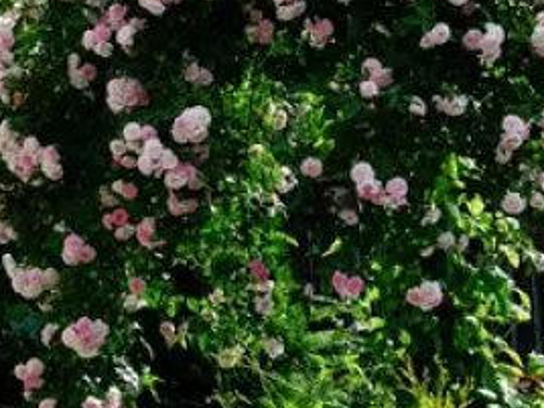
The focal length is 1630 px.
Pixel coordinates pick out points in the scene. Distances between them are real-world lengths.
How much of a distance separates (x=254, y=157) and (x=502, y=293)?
75 cm

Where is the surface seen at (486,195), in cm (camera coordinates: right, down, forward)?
(53, -2, 407)

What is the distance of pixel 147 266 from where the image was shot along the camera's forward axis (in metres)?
4.30

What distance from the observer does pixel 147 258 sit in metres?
4.30

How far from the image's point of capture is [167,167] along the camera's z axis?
157 inches

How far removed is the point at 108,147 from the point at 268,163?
0.47 m

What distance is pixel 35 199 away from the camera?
441 centimetres

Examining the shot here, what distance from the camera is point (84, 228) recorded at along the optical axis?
426 centimetres

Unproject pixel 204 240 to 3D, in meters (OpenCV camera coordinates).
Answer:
(-0.18, 0.10, 4.42)

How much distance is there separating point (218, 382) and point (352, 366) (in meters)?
0.40

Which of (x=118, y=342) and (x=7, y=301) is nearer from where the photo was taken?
(x=118, y=342)

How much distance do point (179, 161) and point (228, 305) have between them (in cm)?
72

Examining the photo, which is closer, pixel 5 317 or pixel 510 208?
pixel 510 208

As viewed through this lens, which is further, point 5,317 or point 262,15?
point 5,317

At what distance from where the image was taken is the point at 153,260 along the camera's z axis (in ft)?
14.2

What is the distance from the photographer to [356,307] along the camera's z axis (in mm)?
4712

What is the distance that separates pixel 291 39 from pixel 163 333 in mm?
994

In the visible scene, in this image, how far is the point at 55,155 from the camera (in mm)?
4233

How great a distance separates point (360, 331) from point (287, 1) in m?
1.40

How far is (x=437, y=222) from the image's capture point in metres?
4.01

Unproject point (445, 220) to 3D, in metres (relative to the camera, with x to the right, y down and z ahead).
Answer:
(0.43, 0.04, 4.03)
